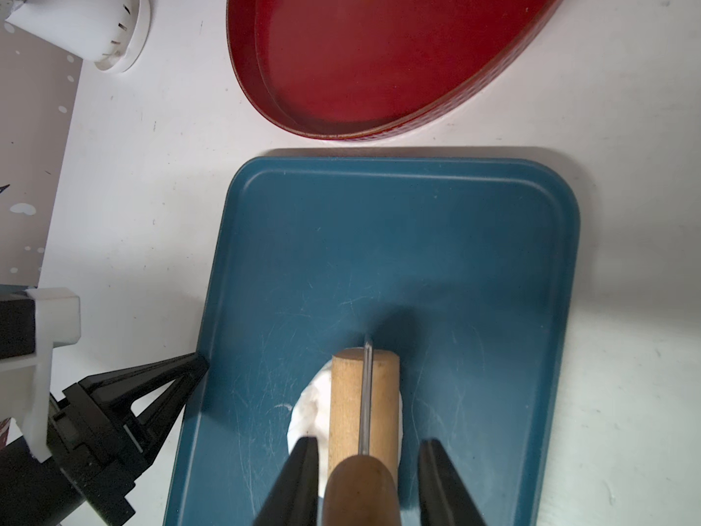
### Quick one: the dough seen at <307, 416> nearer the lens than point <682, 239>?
no

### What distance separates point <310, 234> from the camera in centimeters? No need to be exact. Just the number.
26

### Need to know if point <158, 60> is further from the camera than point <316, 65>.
yes

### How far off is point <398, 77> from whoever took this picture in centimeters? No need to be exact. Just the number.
23

